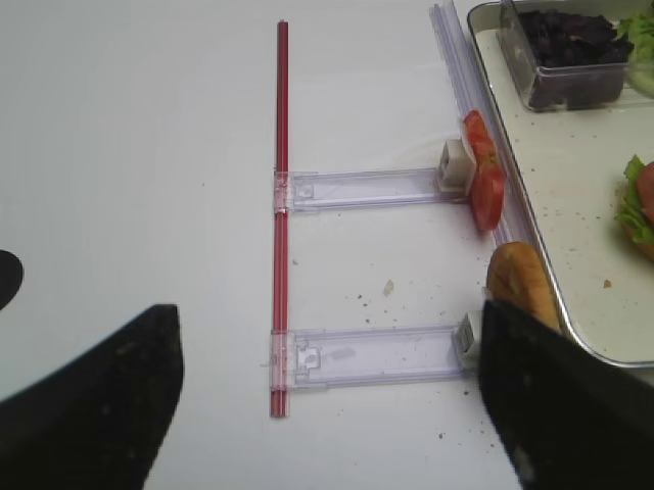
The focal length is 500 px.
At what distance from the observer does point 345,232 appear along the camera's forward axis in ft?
1.262

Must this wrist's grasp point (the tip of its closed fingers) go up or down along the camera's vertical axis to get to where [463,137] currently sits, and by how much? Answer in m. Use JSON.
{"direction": "up", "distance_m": 0.089}

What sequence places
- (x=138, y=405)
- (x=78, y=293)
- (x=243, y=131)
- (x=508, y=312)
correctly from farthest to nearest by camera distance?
(x=243, y=131) → (x=78, y=293) → (x=508, y=312) → (x=138, y=405)

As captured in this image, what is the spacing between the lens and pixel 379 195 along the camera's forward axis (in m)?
0.403

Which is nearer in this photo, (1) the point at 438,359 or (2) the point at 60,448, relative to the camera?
(2) the point at 60,448

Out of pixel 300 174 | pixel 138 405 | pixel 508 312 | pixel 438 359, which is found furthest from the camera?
pixel 300 174

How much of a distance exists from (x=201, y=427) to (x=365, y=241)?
0.169m

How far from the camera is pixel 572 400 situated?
7.6 cm

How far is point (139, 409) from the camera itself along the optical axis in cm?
8.6

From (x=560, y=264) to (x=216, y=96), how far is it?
0.330 meters

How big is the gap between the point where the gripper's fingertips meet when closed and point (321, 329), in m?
0.226

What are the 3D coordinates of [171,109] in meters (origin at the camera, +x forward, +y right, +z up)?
(0.466, -0.146, 0.103)

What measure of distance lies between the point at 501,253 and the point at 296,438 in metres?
0.164

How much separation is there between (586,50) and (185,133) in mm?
362

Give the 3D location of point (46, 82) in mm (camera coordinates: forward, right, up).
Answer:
(492, -275, 135)

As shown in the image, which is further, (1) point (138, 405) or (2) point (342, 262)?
(2) point (342, 262)

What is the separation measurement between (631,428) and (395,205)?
1.096ft

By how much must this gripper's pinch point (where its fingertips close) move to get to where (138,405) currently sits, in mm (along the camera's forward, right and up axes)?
(-35, -33, -3)

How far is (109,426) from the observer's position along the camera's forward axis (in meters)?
0.078

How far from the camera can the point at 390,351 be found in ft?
1.087

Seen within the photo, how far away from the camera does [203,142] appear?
442mm

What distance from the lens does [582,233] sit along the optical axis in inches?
14.73

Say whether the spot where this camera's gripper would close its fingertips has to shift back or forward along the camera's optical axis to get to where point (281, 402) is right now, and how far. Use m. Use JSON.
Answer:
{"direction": "forward", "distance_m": 0.194}

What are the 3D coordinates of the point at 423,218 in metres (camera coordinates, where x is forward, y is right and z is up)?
(0.388, 0.074, 0.002)

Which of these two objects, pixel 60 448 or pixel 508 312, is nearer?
pixel 60 448

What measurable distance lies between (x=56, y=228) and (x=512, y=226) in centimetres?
35.2

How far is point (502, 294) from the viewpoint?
0.288 meters
